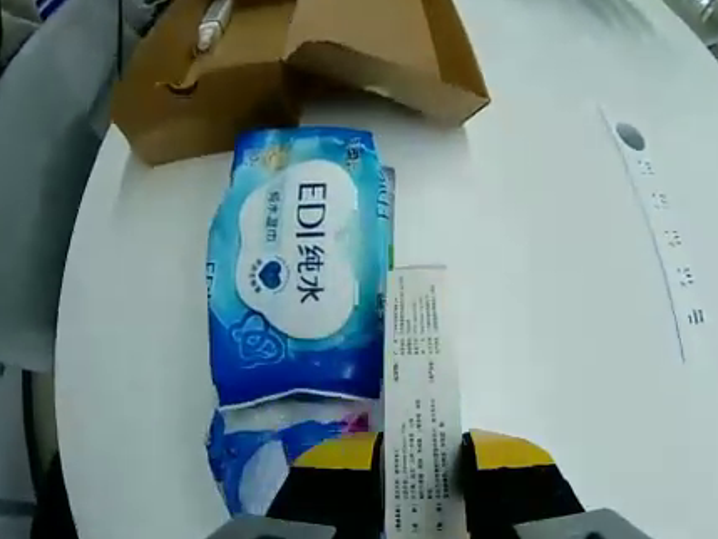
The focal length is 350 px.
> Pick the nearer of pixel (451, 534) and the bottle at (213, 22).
Pixel (451, 534) is nearer.
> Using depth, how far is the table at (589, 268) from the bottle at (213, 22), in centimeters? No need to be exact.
49 cm or so.
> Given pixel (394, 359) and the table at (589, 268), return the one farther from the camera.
Farther: the table at (589, 268)
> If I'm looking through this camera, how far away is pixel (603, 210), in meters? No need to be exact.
Depth: 0.25 m.
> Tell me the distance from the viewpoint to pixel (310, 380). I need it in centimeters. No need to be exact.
18 cm.
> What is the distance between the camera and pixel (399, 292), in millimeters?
Depth: 139 mm.
